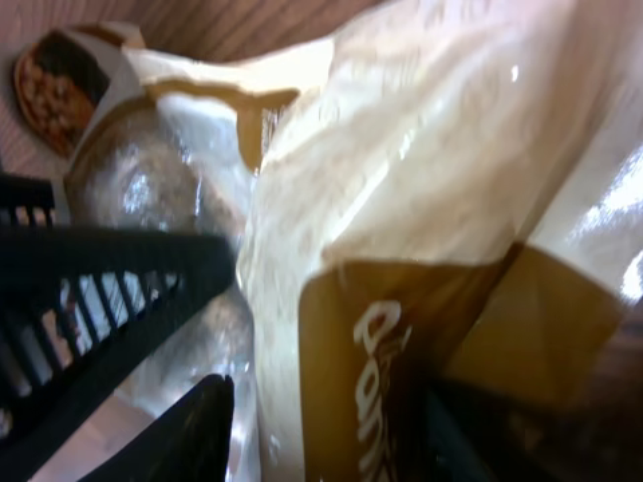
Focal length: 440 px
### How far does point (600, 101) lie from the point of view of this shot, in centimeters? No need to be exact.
7 centimeters.

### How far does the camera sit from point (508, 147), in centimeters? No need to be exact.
7 centimeters.

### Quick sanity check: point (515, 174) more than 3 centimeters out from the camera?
Yes.

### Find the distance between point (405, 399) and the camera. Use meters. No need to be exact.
0.09 meters.

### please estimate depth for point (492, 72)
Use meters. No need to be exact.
0.07 meters.

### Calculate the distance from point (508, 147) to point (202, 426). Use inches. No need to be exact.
3 inches.

